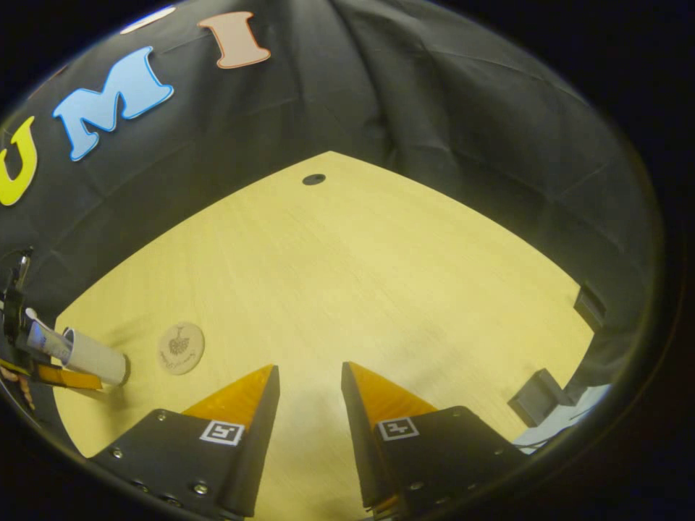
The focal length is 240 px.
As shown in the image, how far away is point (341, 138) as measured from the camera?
0.649m

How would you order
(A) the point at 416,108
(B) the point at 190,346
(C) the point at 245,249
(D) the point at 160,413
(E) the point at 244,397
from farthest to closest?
(A) the point at 416,108
(C) the point at 245,249
(B) the point at 190,346
(E) the point at 244,397
(D) the point at 160,413

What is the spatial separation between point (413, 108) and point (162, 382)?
90.3 cm

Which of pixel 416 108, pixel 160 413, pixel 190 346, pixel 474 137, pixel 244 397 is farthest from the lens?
pixel 416 108

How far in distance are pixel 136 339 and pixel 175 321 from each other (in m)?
0.106

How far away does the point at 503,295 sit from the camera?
0.249 metres

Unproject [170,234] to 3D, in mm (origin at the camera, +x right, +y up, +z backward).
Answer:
(-464, 85, -483)

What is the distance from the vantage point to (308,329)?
263 millimetres

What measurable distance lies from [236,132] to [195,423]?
26.38 inches

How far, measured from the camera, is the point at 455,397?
17.9 centimetres

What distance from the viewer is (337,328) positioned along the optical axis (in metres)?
0.260

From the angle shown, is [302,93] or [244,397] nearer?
[244,397]

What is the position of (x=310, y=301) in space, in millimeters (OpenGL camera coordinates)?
(-46, -60, -292)

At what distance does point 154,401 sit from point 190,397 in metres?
0.077

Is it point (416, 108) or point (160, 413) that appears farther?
point (416, 108)

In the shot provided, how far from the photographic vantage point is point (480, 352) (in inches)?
8.18

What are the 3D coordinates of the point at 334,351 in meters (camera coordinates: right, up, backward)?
(-0.012, -0.114, -0.240)

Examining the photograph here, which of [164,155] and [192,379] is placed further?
[164,155]

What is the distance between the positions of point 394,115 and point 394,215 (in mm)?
475

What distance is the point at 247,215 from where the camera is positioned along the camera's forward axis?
0.465 meters

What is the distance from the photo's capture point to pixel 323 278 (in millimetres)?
315

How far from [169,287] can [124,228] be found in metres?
0.357

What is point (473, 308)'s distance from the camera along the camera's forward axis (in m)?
0.247
